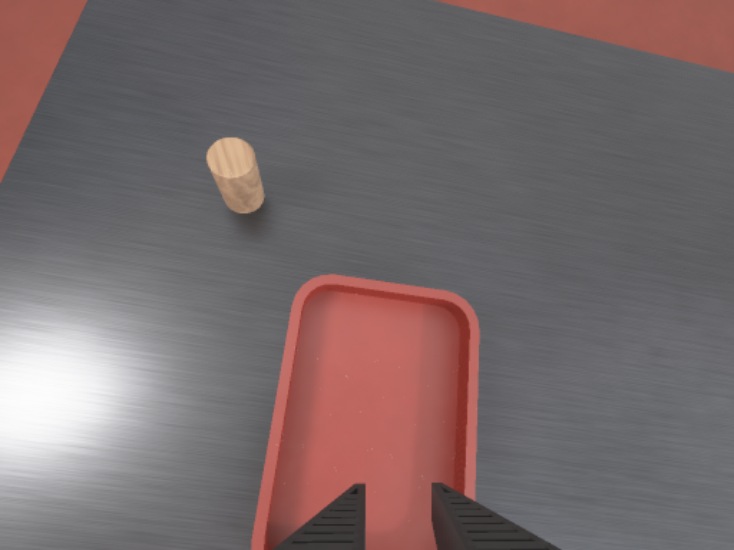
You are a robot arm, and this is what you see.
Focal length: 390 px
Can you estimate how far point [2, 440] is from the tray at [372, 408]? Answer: Approx. 20.8 centimetres.
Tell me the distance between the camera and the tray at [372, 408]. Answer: Approx. 24.7 centimetres.
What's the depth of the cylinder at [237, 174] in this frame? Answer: Approx. 22.9 centimetres.
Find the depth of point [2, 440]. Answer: Approx. 21.9 centimetres.
